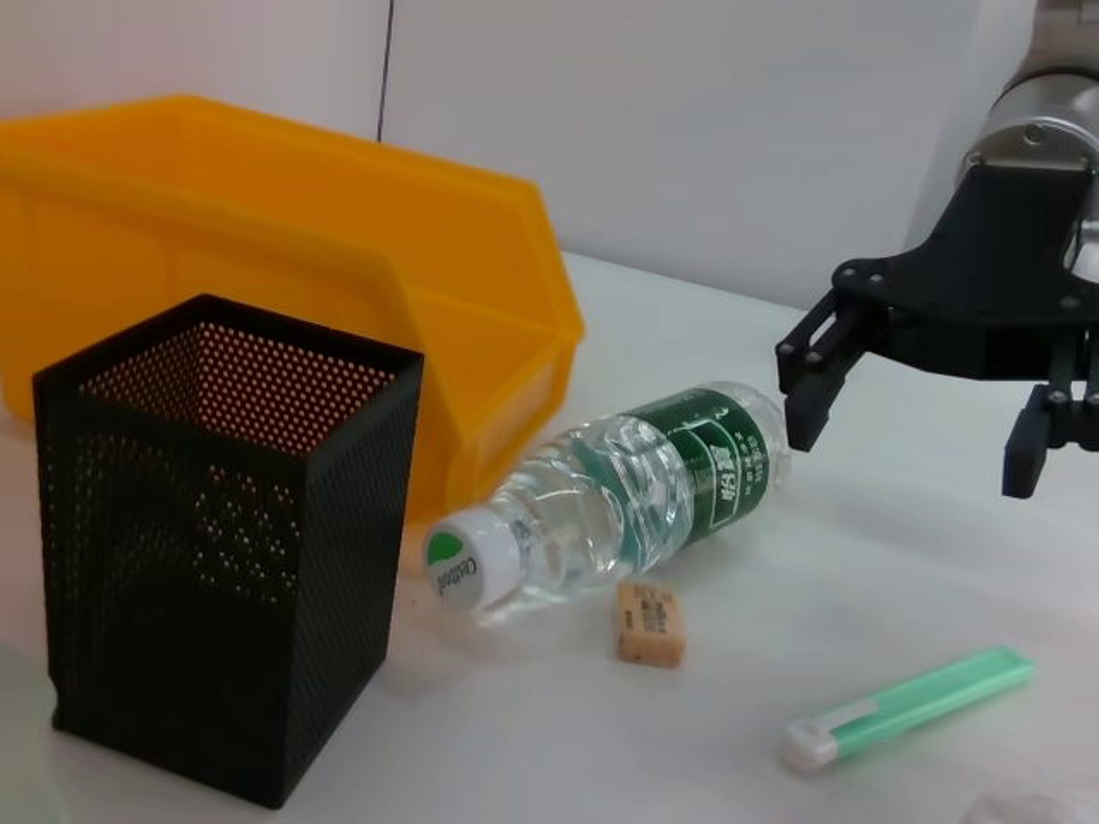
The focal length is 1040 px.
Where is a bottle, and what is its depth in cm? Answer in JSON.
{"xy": [617, 496], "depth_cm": 37.2}
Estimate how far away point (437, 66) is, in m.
0.788
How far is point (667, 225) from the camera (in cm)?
78.5
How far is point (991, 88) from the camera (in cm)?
70.9
